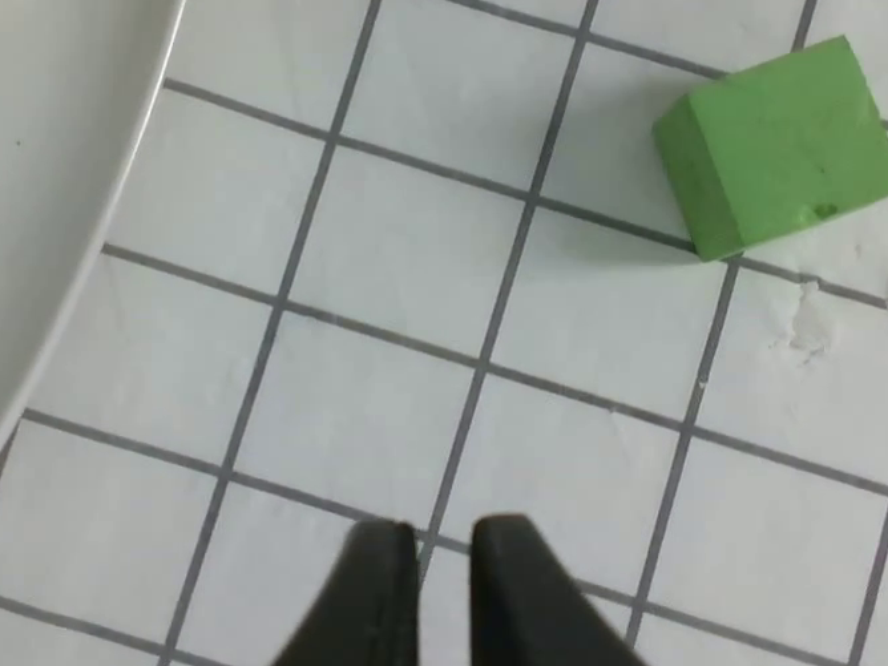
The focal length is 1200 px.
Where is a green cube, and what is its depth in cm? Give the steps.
Location: (774, 138)
Edges: (673, 187), (877, 110)
Apparent size = sqrt((877 - 673)^2 + (187 - 110)^2) = 218 px
True size: about 4.5 cm
Distance = focal length * true size / apparent size = 1200 * 4.5 / 218 = 24.8 cm
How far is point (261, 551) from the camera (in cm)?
27.3
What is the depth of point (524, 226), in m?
0.281
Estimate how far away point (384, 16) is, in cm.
28.6
